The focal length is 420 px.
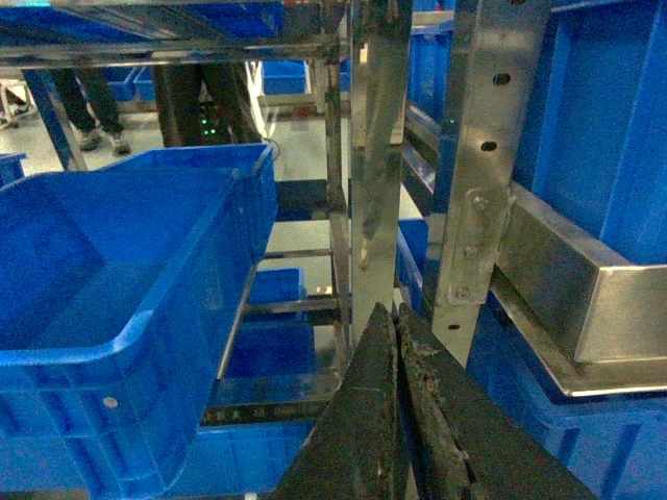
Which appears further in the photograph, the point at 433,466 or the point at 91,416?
the point at 91,416

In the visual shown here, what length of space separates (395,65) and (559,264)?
0.177 metres

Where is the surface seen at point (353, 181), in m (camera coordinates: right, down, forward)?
(0.010, -0.056, 0.296)

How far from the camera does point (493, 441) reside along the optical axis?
0.060 m

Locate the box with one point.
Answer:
(116, 293)

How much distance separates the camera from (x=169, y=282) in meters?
0.349

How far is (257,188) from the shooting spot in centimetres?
81.3

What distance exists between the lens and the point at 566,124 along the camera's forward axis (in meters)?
0.323

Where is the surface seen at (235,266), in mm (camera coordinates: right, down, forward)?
(-147, 8, 587)

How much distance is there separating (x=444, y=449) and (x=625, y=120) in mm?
275

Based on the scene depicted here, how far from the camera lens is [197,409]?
413mm

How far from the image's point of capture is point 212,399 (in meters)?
0.575

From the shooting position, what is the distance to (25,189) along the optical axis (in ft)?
2.095

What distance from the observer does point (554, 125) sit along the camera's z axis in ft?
1.118

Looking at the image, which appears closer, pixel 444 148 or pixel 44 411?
pixel 44 411

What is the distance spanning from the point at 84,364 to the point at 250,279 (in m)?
0.437

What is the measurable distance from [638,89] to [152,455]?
1.353 feet

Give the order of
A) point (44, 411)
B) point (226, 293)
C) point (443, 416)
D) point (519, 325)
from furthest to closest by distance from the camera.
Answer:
point (226, 293) → point (519, 325) → point (44, 411) → point (443, 416)
